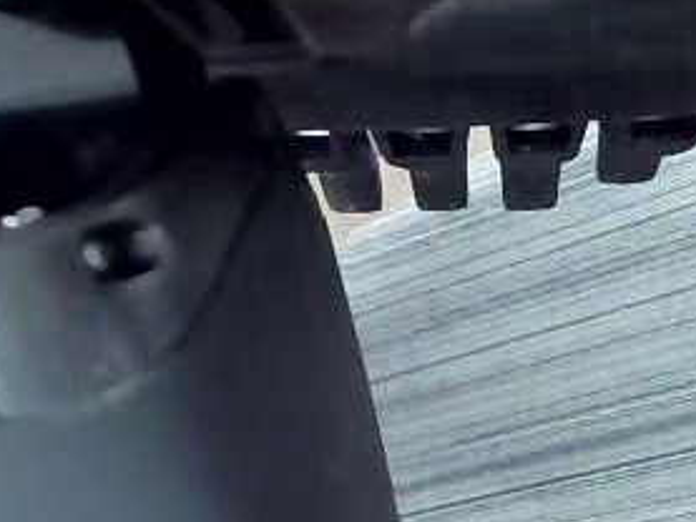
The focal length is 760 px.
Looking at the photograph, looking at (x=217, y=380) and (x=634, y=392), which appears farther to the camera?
(x=634, y=392)

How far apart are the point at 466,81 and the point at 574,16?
0.49 inches

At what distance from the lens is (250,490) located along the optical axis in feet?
0.20

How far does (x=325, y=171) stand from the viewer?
10.6 cm

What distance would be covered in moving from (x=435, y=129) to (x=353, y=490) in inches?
1.49

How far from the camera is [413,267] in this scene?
0.64 meters

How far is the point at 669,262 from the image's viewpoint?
54.2 centimetres

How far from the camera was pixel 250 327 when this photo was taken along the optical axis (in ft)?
0.20

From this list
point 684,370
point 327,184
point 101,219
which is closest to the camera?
point 101,219

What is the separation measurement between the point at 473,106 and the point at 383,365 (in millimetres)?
575

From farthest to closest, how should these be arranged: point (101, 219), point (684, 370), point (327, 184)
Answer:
point (684, 370), point (327, 184), point (101, 219)

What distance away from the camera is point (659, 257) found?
546 mm

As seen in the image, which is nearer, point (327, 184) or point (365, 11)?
point (365, 11)

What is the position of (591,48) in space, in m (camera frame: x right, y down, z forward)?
(0.020, -0.017, 0.061)

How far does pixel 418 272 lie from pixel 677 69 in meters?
0.58

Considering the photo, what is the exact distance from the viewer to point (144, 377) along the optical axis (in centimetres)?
5.5

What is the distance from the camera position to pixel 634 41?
60 mm

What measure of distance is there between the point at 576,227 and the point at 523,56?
545 millimetres

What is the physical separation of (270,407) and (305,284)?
0.040 ft

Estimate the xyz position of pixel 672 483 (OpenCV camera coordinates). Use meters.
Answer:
(0.233, 0.160, 0.512)

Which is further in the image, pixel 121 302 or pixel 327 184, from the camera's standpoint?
pixel 327 184

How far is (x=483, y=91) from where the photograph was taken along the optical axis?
69 millimetres

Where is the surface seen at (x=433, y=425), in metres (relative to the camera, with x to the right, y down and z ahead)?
(0.070, 0.135, 0.606)
